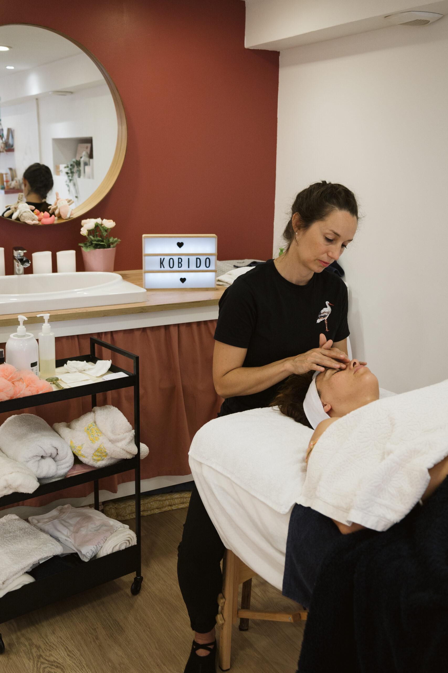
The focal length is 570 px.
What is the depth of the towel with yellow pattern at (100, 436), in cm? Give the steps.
Edge pixels: (71, 449), (131, 425)
True size ≈ 19.8 cm
Size in the image = √((131 - 71)² + (449 - 425)²) = 65 px
Depth = focal length · true size / size in the image = 570 · 19.8 / 65 = 173.6 cm
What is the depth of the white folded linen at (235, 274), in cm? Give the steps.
Edge pixels: (218, 285), (253, 266)
True size ≈ 18.4 cm
Size in the image = √((253 - 218)² + (285 - 266)²) = 40 px
Depth = focal length · true size / size in the image = 570 · 18.4 / 40 = 262.2 cm
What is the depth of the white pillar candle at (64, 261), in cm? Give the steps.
Edge pixels: (66, 250), (66, 272)
True size ≈ 10.0 cm
Size in the image = 272 - 250 = 22 px
Depth = focal length · true size / size in the image = 570 · 10.0 / 22 = 259.1 cm
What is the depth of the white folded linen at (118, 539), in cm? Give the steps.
Edge pixels: (95, 555), (136, 539)
True size ≈ 14.3 cm
Size in the image = √((136 - 95)² + (555 - 539)²) = 44 px
Depth = focal length · true size / size in the image = 570 · 14.3 / 44 = 185.2 cm
